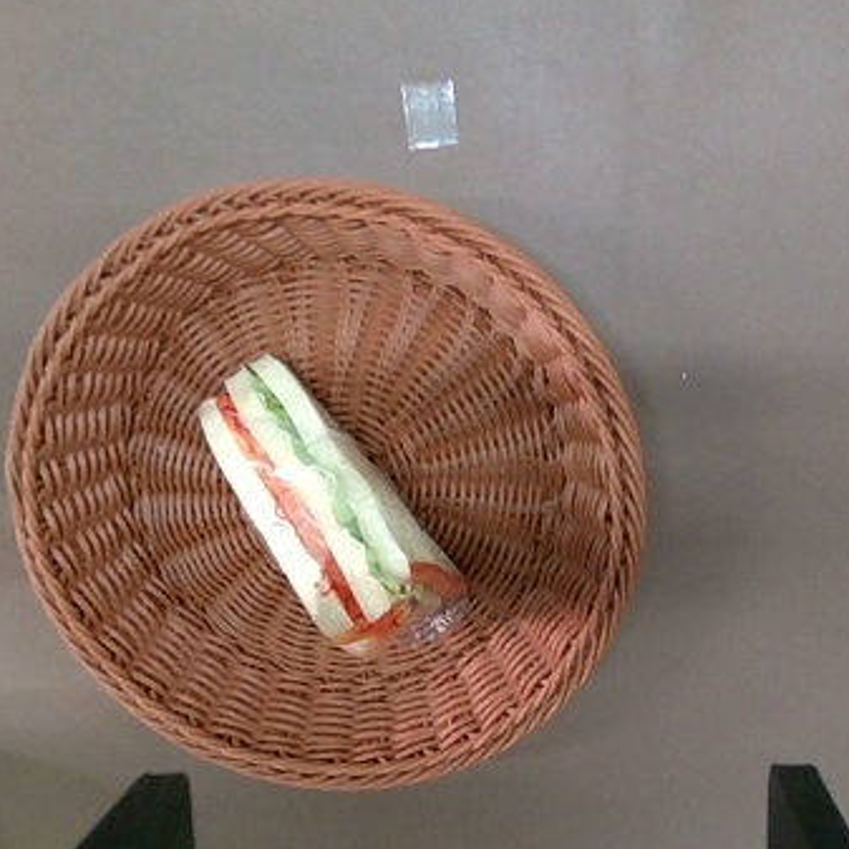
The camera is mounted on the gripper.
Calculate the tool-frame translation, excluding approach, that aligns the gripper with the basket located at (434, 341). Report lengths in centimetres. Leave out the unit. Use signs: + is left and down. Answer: (+4.1, -4.0)
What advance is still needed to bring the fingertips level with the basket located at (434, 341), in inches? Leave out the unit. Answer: 13.0
